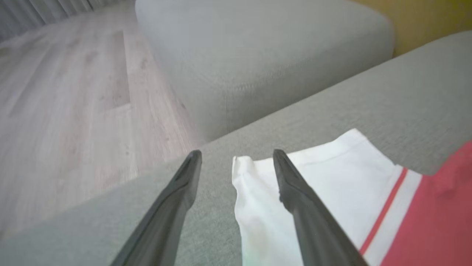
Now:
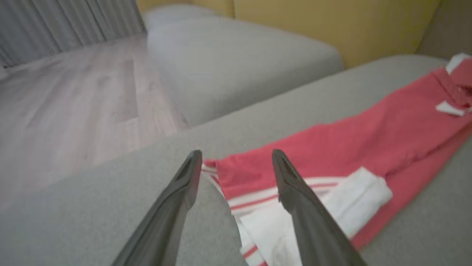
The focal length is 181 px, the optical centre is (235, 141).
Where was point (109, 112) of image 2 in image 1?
[98, 96]
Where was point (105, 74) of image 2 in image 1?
[93, 48]
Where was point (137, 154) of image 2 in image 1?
[111, 208]
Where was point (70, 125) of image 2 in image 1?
[55, 113]
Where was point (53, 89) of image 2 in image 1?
[36, 68]
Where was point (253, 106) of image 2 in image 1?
[294, 114]
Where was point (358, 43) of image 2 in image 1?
[415, 11]
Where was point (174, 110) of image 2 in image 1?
[173, 93]
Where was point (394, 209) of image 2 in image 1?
out of view
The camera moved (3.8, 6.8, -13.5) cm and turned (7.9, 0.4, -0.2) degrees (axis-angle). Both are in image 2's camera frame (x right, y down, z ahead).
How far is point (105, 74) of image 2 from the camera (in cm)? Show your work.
Same point in image 1: (93, 48)
Lens distortion: too large to triangulate
Depth by eye ≈ 161.4 cm
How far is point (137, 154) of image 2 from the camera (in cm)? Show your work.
Same point in image 1: (111, 208)
Lens distortion: small
Corrected for the turn = (111, 208) rotated by (-7.9, -0.4, 0.2) degrees = (101, 238)
Disparity in y = 238 - 154 = 84 px
Pixels from centre = 238 - 141 = 97 px
Depth = (focal length × move down - pixels from centre × move ahead) / disparity = (181 × 6.8 - 97 × (-13.5)) / 84 = (1230.8 - (-1309.5)) / 84 = 2540.3 / 84 = 30.2 cm
